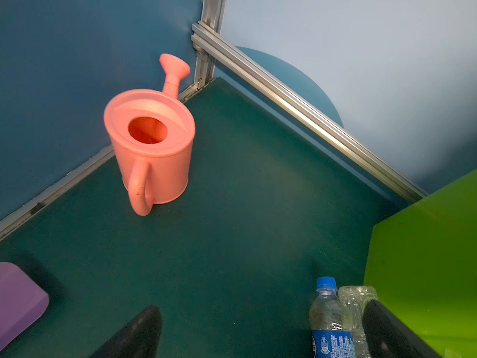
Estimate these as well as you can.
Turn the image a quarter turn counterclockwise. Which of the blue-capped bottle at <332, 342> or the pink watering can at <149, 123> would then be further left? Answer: the pink watering can
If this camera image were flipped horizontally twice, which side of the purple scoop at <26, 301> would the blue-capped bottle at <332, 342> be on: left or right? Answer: right
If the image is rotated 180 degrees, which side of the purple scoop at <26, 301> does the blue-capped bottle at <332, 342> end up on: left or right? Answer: left
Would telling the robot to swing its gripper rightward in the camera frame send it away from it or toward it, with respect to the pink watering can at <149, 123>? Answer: away from it
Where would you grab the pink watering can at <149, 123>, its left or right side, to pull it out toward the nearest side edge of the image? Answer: left
